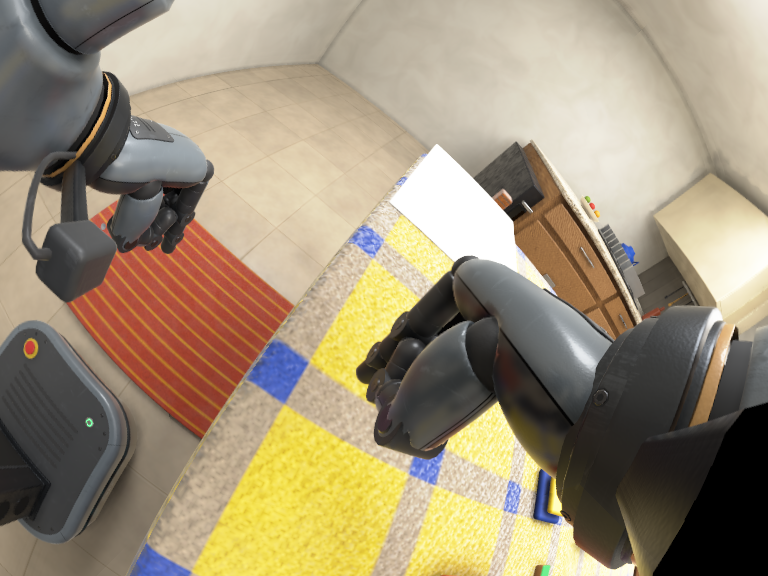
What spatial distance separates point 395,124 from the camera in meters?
2.718

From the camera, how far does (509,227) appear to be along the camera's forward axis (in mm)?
695

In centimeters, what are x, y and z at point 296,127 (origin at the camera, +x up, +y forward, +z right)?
(106.9, 166.9, -58.3)

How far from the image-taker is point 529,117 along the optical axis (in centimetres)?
225.8

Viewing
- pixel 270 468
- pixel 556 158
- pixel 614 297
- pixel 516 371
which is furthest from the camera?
pixel 556 158

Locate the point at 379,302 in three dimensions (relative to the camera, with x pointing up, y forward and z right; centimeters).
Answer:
(-1.5, 29.8, -0.5)

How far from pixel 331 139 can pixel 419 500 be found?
2.081 metres

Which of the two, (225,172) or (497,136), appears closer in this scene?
(225,172)

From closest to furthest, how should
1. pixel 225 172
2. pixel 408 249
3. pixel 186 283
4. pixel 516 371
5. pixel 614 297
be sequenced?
pixel 516 371 → pixel 408 249 → pixel 186 283 → pixel 225 172 → pixel 614 297

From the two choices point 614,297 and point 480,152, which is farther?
point 480,152

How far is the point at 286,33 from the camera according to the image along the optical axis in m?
1.668

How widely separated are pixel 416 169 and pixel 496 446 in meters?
0.473

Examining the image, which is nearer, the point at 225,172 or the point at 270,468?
the point at 270,468

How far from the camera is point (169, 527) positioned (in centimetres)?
9.9

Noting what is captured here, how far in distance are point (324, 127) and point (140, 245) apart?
2062 millimetres

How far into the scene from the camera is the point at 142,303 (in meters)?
0.709

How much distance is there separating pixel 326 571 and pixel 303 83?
2877 mm

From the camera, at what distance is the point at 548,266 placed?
156.1cm

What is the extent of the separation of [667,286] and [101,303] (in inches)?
169.57

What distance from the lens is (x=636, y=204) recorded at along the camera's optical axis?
228.0 cm

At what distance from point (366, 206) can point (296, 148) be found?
0.568 metres

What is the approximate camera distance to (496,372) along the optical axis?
73 mm

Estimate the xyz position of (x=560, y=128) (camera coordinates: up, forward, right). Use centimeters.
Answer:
(157.8, 219.7, 174.6)
